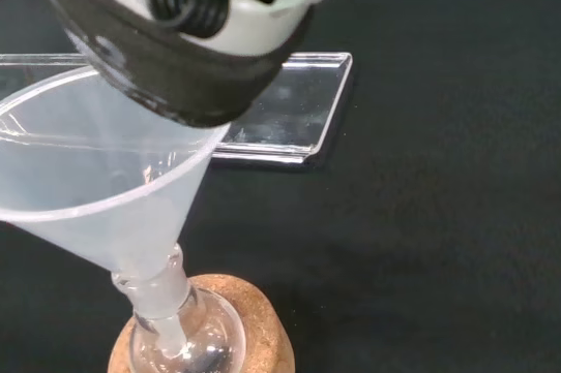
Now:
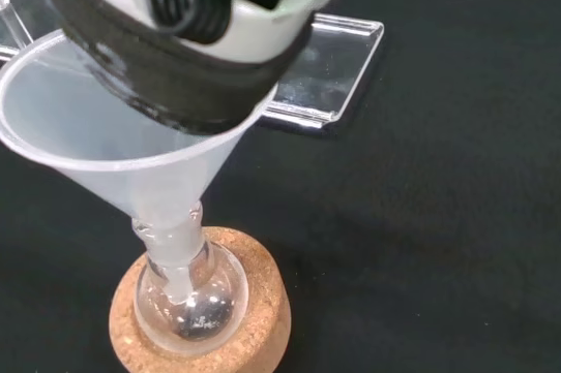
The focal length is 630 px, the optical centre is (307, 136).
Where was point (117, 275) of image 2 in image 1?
[111, 341]
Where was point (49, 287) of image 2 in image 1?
[46, 363]
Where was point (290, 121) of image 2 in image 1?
[270, 160]
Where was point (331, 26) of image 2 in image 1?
[300, 63]
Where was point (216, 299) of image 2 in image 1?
[214, 347]
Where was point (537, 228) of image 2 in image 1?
[530, 228]
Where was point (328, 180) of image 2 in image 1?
[316, 212]
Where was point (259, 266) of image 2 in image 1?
[253, 307]
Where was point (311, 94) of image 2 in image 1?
[288, 131]
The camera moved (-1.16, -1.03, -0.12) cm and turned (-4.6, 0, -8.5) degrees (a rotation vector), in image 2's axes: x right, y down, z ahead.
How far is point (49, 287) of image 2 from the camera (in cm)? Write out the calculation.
Same point in image 1: (46, 363)
Lens distortion: small
Without the rotation = (46, 363) rotated by (4.6, 0, 8.5) degrees = (26, 268)
Disparity in x = 26 - 49 = -23 px
Pixels from centre = 26 - 307 = -281 px
Depth = (focal length * move right - pixels from centre * move ahead) / disparity = (630 * (-1.16) - (-281) * (-0.12)) / (-23) = (-730.8 - 33.72) / (-23) = -764.52 / (-23) = 33.2 cm
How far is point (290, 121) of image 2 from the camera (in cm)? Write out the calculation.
Same point in image 1: (270, 160)
Lens distortion: small
Without the rotation = (270, 160) rotated by (4.6, 0, 8.5) degrees = (271, 104)
Disparity in x = 271 - 290 = -19 px
Pixels from centre = 271 - 307 = -36 px
Depth = (focal length * move right - pixels from centre * move ahead) / disparity = (630 * (-1.16) - (-36) * (-0.12)) / (-19) = (-730.8 - 4.32) / (-19) = -735.12 / (-19) = 38.7 cm
